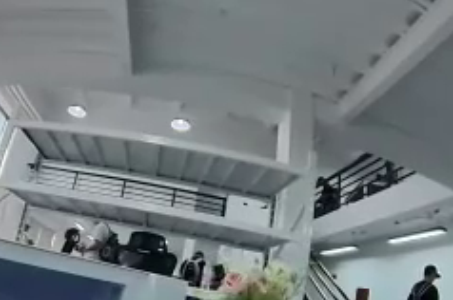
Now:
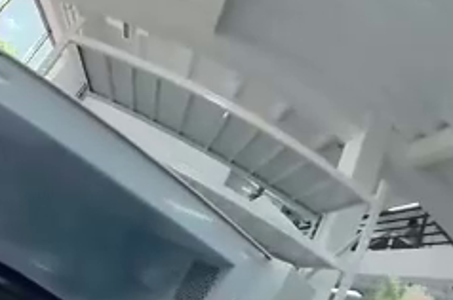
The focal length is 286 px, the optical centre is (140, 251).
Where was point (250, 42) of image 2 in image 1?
[165, 70]
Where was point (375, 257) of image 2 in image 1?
[351, 210]
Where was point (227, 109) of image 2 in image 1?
[157, 143]
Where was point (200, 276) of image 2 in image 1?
[115, 295]
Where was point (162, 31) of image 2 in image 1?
[89, 85]
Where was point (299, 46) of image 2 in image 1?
[208, 58]
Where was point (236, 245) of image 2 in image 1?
[126, 274]
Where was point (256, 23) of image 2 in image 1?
[164, 52]
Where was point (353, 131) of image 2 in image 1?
[280, 114]
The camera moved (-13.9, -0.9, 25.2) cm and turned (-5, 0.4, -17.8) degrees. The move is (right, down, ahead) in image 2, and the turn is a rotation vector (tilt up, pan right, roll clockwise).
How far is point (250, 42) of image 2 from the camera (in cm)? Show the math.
Match in image 1: (165, 70)
Lens distortion: too large to triangulate
Depth by eye ≈ 182.2 cm
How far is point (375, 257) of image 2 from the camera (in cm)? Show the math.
Match in image 1: (351, 210)
Lens distortion: too large to triangulate
Depth by eye ≈ 370.8 cm
